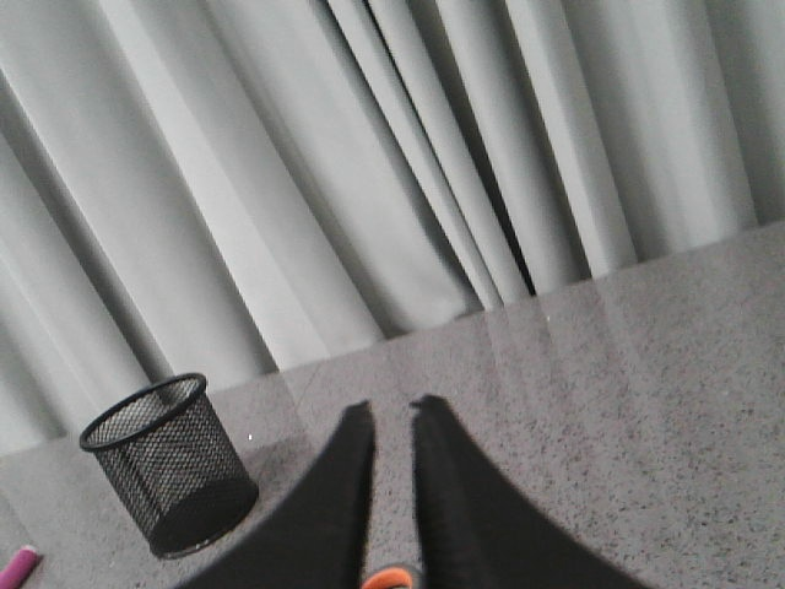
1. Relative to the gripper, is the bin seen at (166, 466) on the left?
yes
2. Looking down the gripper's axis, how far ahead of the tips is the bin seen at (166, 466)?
9.0 inches
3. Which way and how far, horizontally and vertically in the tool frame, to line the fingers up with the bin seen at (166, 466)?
5.8 inches to the left; 7.1 inches down
